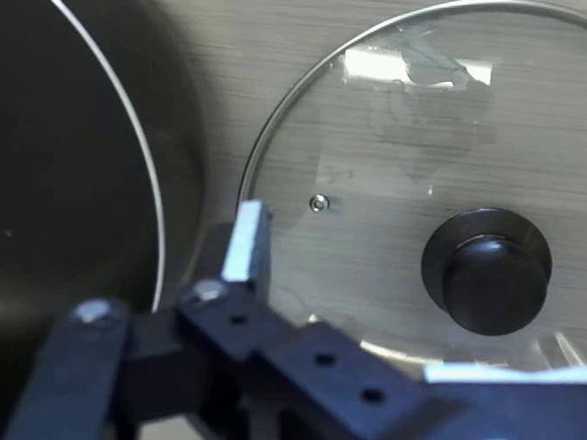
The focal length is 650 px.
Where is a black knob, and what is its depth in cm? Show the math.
Position in the image: (487, 255)
Opposite edges: (442, 225), (538, 312)
Apparent span = √((538 - 442)² + (312 - 225)²) = 130 px
Actual span ≈ 5.6 cm
Depth = focal length × actual span / apparent span = 650 × 5.6 / 130 = 28.0 cm
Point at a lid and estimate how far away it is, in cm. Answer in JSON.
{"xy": [467, 143], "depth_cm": 32.4}
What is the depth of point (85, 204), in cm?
35.3
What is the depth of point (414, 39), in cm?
31.0
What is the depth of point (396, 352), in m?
0.365
